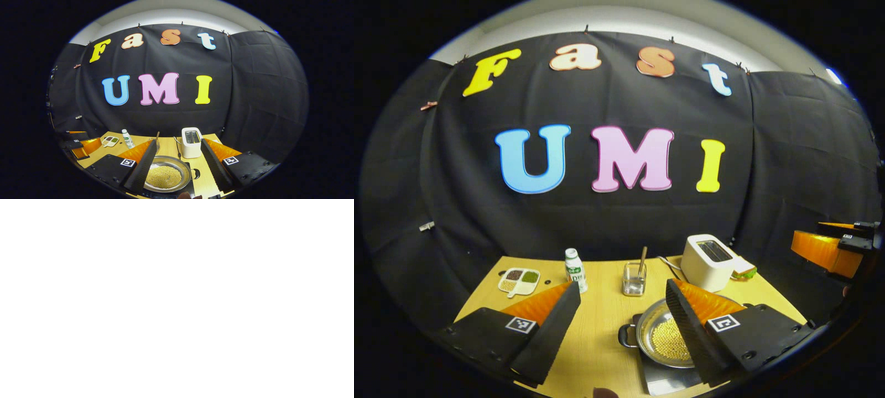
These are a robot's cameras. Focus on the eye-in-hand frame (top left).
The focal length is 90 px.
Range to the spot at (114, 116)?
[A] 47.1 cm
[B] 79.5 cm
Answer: B
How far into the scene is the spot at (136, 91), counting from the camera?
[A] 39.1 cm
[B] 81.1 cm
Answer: B
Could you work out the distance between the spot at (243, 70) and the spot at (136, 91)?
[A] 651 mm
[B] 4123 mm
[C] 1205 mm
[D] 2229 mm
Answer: C
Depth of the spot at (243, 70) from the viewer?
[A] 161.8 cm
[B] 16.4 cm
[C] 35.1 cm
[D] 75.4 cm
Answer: D
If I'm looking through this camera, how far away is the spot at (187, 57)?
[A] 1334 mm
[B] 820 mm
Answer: B
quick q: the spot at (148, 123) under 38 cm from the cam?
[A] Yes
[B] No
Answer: B
